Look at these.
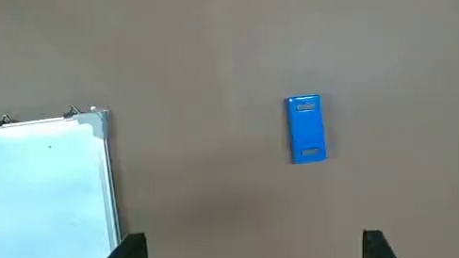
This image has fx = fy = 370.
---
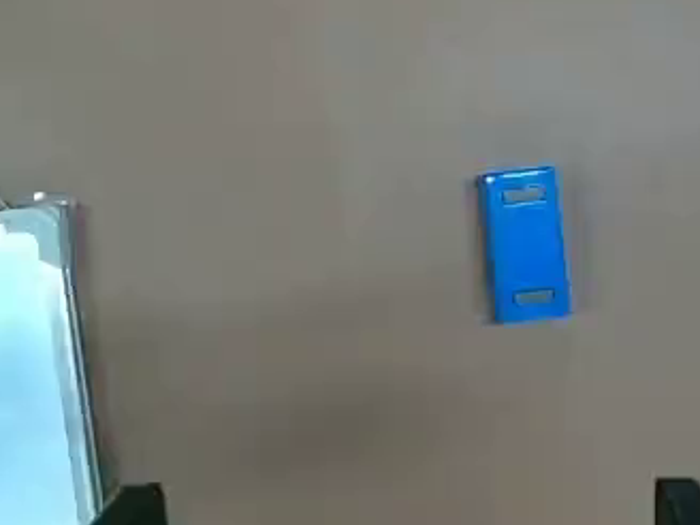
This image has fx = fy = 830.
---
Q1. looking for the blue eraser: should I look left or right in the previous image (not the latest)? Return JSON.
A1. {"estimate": "right"}

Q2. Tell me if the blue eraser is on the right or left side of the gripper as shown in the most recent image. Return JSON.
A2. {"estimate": "right"}

